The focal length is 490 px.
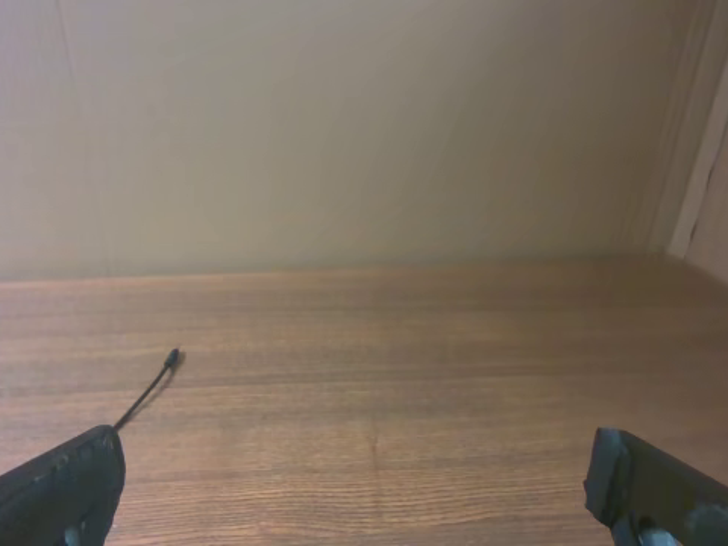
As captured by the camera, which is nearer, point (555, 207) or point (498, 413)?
point (498, 413)

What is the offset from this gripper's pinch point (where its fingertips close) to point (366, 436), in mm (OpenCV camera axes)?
(2, 86, 269)

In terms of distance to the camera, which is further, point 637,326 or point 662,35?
point 662,35

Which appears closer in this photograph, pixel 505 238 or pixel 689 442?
pixel 689 442

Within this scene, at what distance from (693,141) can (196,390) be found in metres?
0.685

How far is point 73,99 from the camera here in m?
0.534

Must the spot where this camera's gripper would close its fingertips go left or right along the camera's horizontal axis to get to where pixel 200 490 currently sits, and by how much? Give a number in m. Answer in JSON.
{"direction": "left", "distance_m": 0.105}

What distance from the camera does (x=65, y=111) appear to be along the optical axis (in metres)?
0.538

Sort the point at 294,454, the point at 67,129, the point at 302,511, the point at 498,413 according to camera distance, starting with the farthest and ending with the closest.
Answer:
the point at 67,129 > the point at 498,413 > the point at 294,454 > the point at 302,511

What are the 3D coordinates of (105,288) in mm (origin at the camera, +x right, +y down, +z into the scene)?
(-305, 19, 578)

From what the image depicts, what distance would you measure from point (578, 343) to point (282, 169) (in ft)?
1.256

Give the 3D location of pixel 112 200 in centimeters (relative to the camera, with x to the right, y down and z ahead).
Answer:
(-29.9, -8.6, 58.4)

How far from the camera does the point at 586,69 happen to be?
1.945ft

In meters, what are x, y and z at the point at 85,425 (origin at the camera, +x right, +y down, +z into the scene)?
(-0.211, 0.116, 0.370)

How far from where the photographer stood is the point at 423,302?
1.823 ft

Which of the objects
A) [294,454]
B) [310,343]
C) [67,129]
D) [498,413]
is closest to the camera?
[294,454]

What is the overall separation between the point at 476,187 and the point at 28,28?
53.1 centimetres

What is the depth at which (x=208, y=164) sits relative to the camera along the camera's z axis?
22.89 inches

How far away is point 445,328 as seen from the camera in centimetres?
50.4

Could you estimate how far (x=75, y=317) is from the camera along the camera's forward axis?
51.4cm

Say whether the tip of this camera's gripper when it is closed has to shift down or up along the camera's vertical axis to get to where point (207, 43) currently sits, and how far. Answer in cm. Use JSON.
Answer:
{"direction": "up", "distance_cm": 28.4}

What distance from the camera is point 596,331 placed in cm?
50.5

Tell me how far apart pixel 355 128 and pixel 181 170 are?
213 mm

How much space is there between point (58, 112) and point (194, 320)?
0.279 metres

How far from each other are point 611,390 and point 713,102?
1.487 feet

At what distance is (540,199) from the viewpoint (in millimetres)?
656

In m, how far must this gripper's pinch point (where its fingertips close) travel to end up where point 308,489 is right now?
0.251
